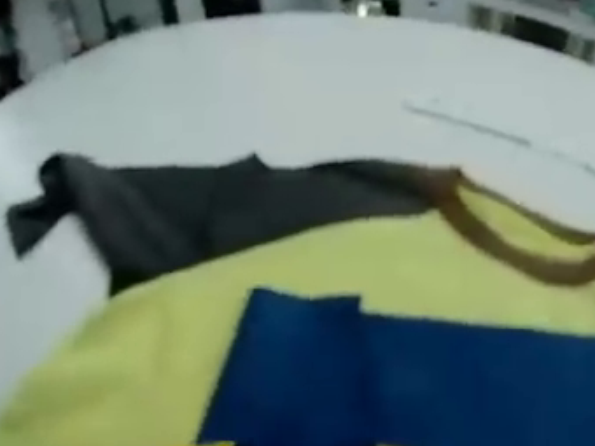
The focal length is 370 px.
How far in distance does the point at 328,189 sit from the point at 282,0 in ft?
8.652

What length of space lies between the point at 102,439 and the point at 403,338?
0.451 feet

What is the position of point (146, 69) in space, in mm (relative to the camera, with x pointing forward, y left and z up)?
(662, 303, 324)

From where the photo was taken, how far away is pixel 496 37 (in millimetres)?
676

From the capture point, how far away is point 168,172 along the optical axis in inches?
11.12

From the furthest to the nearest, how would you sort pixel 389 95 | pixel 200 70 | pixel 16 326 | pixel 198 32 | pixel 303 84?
pixel 198 32 > pixel 200 70 > pixel 303 84 > pixel 389 95 > pixel 16 326

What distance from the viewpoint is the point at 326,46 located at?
58.2 cm

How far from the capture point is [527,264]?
0.549ft

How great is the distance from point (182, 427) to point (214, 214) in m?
0.133

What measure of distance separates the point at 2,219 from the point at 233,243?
0.275 metres

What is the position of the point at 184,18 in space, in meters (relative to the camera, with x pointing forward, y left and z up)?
(2.617, 0.911, 1.733)

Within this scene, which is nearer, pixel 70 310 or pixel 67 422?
pixel 67 422

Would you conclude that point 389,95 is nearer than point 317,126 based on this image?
No

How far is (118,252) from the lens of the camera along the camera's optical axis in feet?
0.642

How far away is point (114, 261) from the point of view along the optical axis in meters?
0.195

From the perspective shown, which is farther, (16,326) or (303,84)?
(303,84)

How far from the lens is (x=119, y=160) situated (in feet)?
1.063

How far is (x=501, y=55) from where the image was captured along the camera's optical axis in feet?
1.780

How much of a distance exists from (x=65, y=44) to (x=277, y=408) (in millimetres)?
6116

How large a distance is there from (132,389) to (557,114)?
0.467 meters

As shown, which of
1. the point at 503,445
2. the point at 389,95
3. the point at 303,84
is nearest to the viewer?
the point at 503,445

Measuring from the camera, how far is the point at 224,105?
1.287ft

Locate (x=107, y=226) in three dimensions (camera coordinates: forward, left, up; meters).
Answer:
(0.209, 0.118, 0.001)
